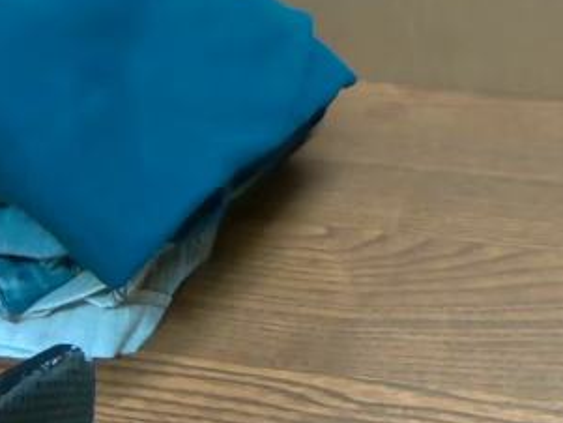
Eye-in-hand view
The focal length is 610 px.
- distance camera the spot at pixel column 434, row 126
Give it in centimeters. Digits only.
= 53.1
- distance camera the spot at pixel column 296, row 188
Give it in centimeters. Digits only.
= 45.8
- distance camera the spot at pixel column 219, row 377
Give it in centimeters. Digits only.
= 31.7
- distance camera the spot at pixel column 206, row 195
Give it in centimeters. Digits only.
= 27.3
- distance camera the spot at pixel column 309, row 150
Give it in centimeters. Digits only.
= 50.4
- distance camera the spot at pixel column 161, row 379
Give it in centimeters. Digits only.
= 31.9
